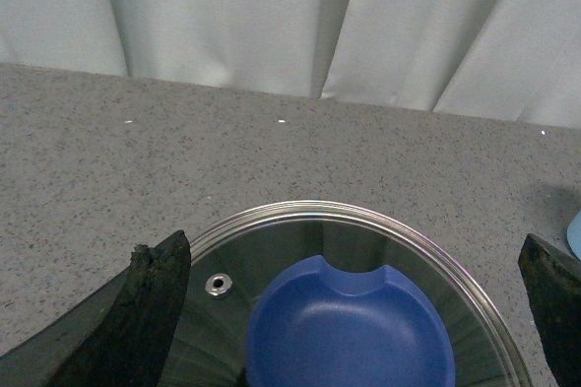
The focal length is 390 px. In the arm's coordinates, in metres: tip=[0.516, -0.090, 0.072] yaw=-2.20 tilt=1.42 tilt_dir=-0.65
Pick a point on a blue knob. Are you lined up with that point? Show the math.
Blue knob: at (349, 346)
Going straight down, the gripper lands at: (338, 300)
Error right in the picture ≈ 0.004 m
Error up in the picture ≈ -0.012 m
Picture right, in the arm's axes = (cos(yaw), sin(yaw)) = (cos(-2.20), sin(-2.20)) = (-0.589, -0.808)
Picture up, in the arm's axes = (-sin(yaw), cos(yaw)) = (0.808, -0.589)
Move = error right × picture right + error up × picture up = 0.004 × (-0.589, -0.808) + (-0.012) × (0.808, -0.589) = (-0.012, 0.004) m
Target = tip + move = (0.516, -0.090) + (-0.012, 0.004) = (0.504, -0.086) m
Length of the move = √((-0.012)² + 0.004²) = 0.013 m
Lined up (within 0.02 m)? 0.013 < 0.02, so yes
